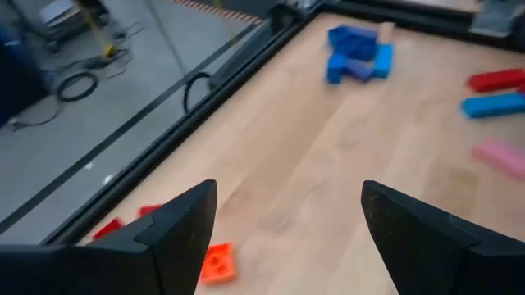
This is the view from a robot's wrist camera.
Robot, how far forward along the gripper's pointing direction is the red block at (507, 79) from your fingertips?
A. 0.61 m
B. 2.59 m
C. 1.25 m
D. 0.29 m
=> D. 0.29 m
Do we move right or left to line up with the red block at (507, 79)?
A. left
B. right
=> B. right
